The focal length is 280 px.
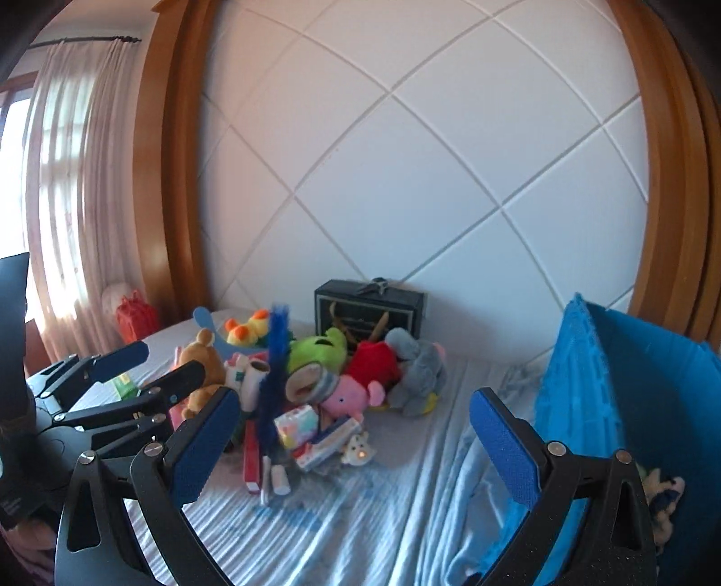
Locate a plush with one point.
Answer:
(660, 496)

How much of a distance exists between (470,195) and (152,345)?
3.401ft

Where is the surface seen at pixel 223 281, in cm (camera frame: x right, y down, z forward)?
(-49.1, -9.0, 94.3)

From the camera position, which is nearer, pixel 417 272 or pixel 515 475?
pixel 515 475

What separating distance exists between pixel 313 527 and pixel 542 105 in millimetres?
1077

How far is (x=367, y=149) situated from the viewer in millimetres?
673

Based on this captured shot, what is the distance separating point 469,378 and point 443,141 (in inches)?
24.64

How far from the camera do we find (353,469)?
41.8 cm

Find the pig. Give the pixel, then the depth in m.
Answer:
(349, 397), 0.499 m

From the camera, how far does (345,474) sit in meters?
0.408

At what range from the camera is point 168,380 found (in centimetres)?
14.3

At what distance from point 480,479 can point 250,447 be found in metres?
0.402

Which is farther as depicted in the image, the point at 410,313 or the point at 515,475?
the point at 410,313

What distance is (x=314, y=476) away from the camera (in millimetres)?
401

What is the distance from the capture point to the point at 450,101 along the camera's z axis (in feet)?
1.863

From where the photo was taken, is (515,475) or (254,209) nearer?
(515,475)

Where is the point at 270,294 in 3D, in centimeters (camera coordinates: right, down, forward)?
(-29.2, -4.0, 90.8)

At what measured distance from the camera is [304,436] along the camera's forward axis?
1.432 ft

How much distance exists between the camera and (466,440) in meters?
0.465
